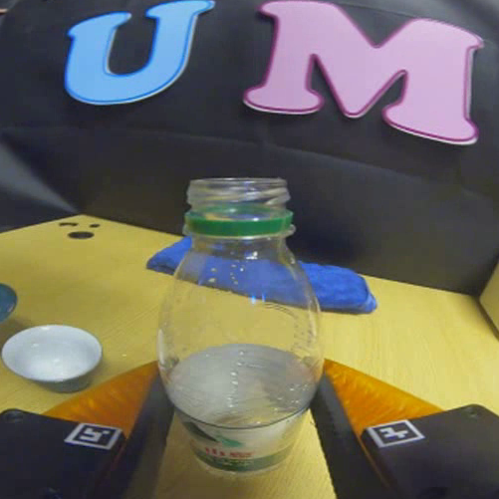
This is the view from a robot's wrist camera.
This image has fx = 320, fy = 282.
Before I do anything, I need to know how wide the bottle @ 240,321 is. It measures about 5.4 cm.
